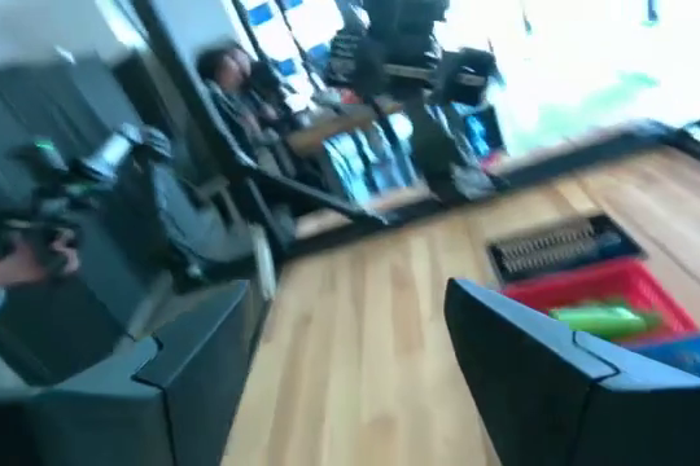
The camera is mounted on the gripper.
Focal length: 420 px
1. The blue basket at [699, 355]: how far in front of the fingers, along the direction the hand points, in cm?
20.1
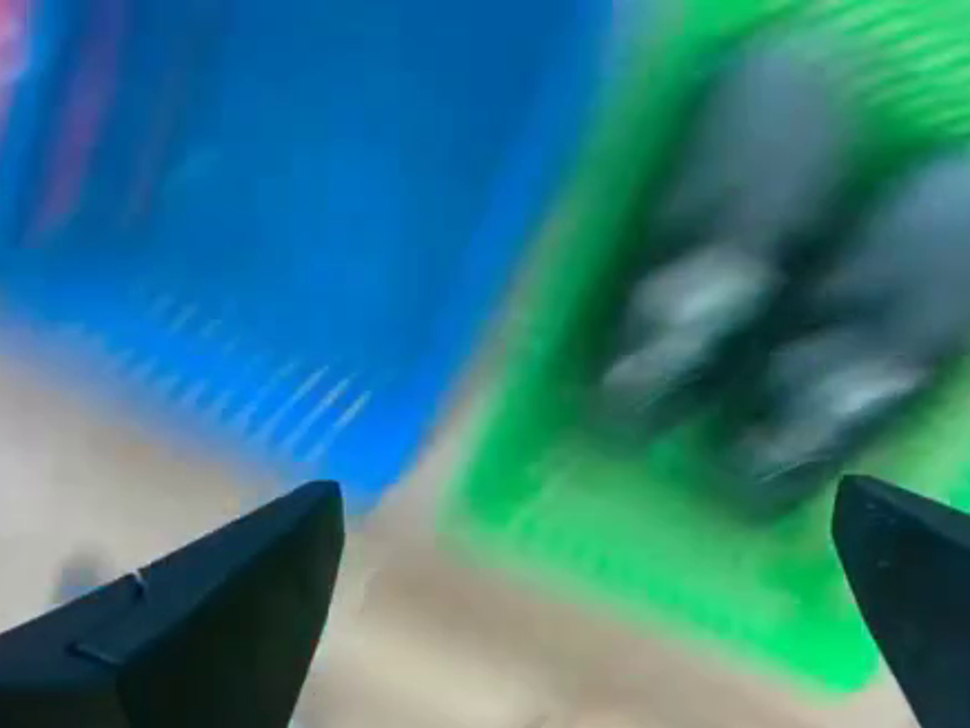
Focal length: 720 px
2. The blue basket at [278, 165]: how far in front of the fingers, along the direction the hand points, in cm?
11.9
